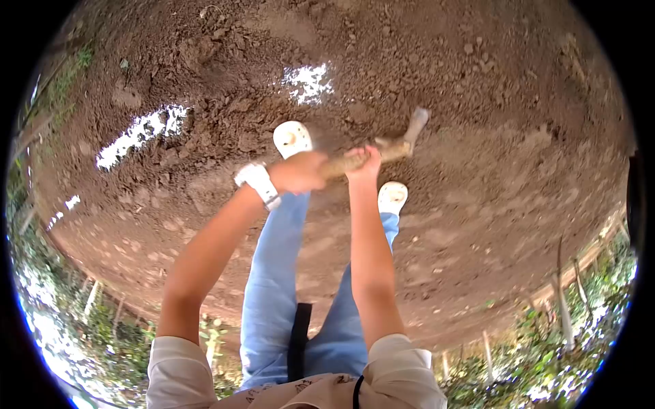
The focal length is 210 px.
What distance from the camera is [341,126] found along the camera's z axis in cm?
63.0

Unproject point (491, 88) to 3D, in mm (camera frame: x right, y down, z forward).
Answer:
(605, -424, 488)

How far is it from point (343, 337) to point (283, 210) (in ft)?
0.990

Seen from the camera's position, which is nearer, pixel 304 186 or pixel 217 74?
pixel 304 186

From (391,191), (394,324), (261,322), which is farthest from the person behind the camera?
(391,191)

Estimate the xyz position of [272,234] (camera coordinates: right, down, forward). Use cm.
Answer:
(-11.2, 6.3, 43.8)

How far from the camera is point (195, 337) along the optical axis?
0.589ft

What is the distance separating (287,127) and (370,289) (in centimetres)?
50.5

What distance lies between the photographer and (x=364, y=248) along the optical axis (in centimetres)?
34.1

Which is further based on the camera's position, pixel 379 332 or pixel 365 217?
pixel 365 217

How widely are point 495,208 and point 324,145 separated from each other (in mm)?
998

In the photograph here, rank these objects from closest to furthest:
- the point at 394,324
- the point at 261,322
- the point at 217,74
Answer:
the point at 394,324
the point at 261,322
the point at 217,74

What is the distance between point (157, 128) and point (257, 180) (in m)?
0.845

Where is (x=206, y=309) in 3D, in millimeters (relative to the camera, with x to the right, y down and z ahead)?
(-1509, 1333, 2119)

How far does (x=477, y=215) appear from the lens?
3.043ft

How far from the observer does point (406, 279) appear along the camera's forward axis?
1.306 m

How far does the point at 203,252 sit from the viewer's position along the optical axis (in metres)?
0.205

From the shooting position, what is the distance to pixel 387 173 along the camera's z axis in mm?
769

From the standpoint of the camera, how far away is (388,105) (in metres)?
0.590

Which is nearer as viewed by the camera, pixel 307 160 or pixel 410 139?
pixel 307 160

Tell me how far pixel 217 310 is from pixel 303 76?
101.31 inches

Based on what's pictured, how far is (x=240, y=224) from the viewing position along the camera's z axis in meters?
0.235

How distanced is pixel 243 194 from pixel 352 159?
228 millimetres
